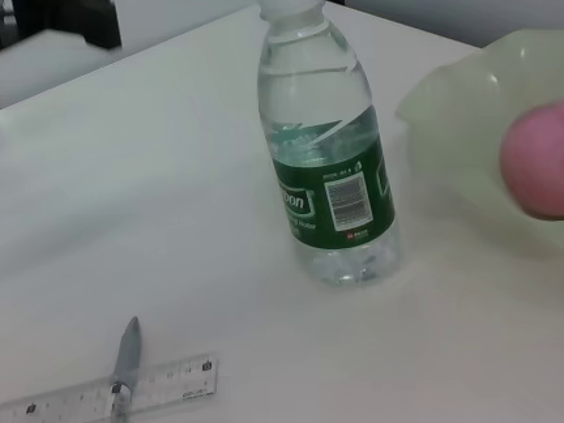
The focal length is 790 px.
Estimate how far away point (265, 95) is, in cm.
41.2
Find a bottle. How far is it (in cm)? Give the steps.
Position in the image: (324, 150)
Opposite edges: (264, 136), (374, 111)
Span in pixels = sqrt((374 - 264)^2 + (136 - 111)^2) = 113 px
Real span: about 5.8 cm
Depth = focal length * real span / span in pixels = 790 * 5.8 / 113 = 40.5 cm
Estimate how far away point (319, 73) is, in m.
0.395
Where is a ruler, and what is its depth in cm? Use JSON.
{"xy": [89, 396], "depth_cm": 41.6}
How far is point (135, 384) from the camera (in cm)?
41.4
